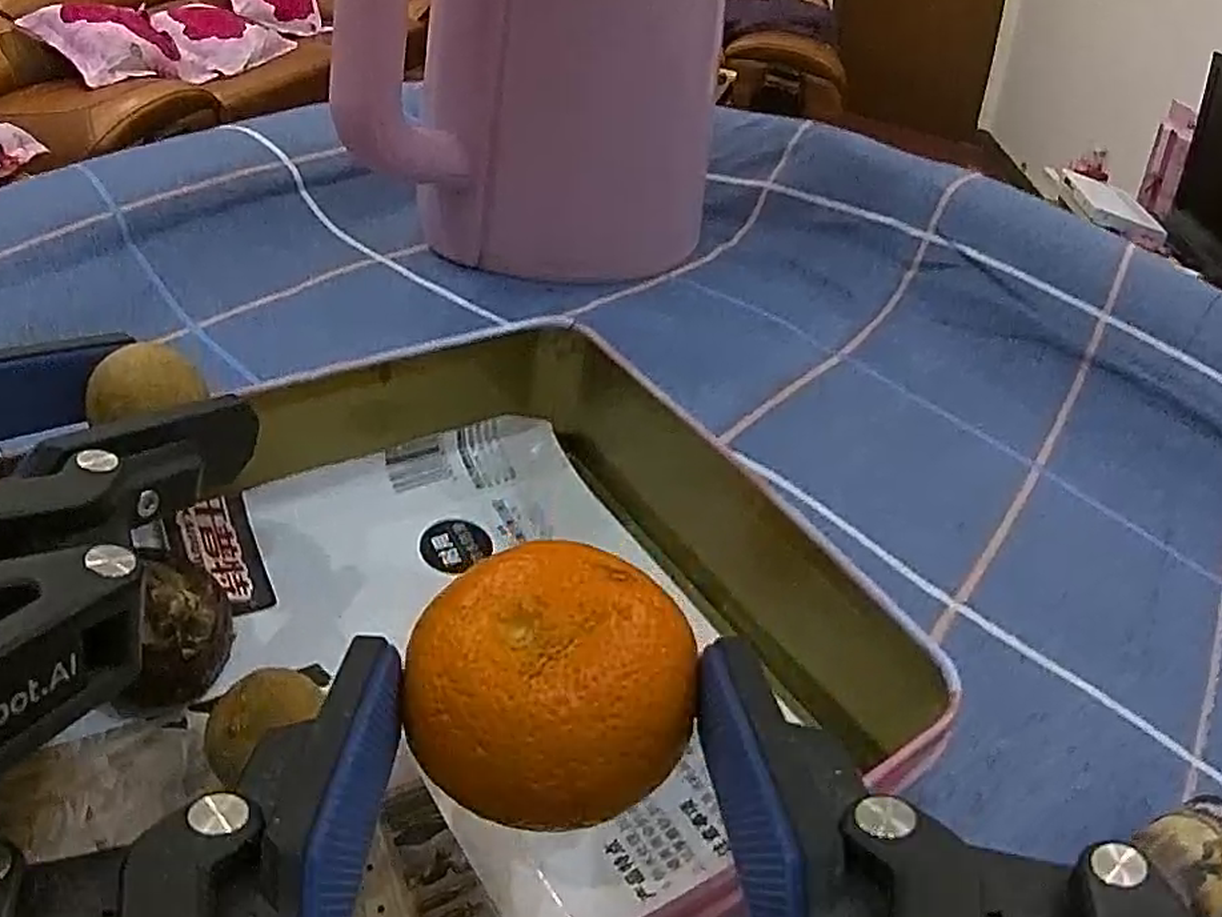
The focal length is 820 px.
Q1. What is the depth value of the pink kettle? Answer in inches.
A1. 12.4

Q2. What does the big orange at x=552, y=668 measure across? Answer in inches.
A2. 1.6

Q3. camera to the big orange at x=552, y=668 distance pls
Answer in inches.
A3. 4.3

